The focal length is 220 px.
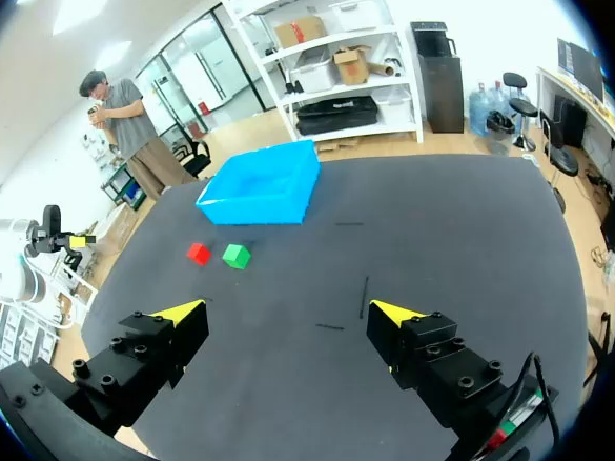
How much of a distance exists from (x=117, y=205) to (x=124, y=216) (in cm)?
78.6

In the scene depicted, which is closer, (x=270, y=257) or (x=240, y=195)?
(x=270, y=257)

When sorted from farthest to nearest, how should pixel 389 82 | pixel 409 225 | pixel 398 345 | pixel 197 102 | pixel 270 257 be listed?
pixel 197 102
pixel 389 82
pixel 270 257
pixel 409 225
pixel 398 345

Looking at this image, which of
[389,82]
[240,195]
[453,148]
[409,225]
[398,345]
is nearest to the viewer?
[398,345]

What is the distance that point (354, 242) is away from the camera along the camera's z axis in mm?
326

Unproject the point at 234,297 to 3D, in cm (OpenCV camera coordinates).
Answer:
(-11.5, 10.8, 33.2)

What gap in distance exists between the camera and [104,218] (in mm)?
2662

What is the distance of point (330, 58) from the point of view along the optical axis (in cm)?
127.2

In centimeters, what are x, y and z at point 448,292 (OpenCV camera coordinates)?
(17.4, 7.6, 22.7)

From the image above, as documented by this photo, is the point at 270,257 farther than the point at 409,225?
Yes

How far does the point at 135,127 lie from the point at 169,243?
116.1 cm

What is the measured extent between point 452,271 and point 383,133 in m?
1.867

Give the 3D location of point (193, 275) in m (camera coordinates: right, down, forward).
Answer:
(-0.225, 0.090, 0.397)

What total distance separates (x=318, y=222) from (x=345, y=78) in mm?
1440

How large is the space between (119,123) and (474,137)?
105.61 inches

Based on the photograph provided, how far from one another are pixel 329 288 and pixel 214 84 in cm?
417.5

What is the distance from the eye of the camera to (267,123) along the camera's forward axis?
9.453ft

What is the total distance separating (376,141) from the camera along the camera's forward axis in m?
1.742

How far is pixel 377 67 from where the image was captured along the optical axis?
50.72 inches

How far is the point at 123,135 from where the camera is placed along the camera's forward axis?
38.79 inches

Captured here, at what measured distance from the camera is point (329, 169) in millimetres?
462

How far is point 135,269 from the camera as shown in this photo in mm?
485

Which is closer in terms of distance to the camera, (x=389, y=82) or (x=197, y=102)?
(x=389, y=82)
